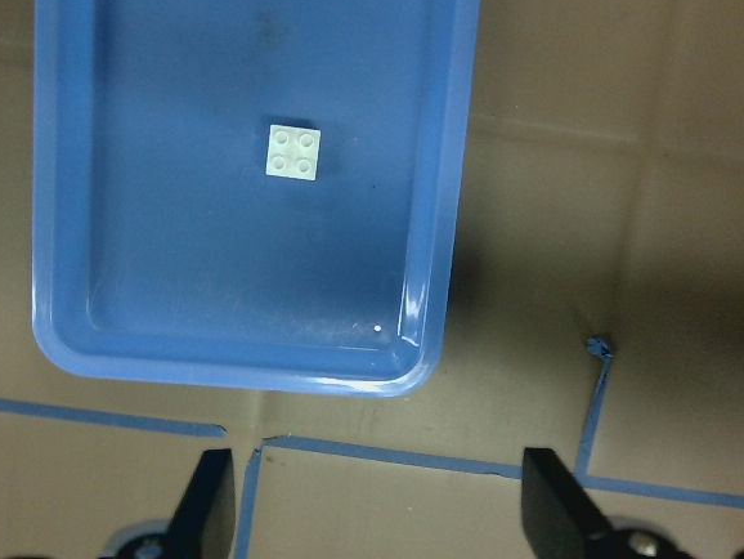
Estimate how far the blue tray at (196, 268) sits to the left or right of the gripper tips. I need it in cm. left 11.3
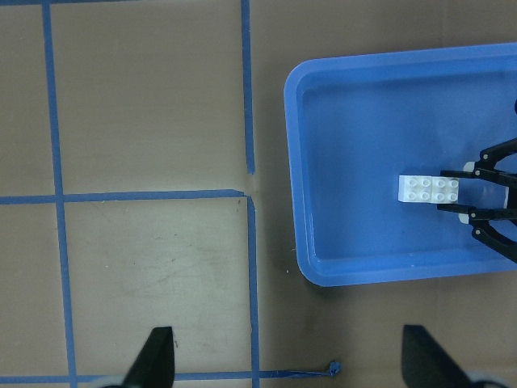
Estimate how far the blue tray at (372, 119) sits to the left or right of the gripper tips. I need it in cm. right 12.6
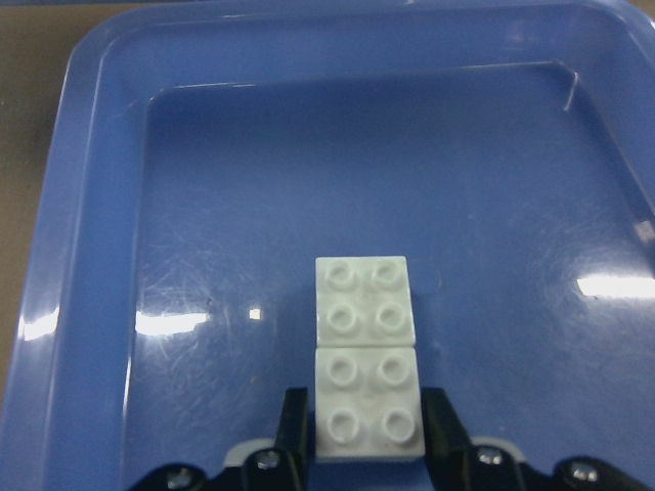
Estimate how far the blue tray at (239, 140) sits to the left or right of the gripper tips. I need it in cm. left 5.4
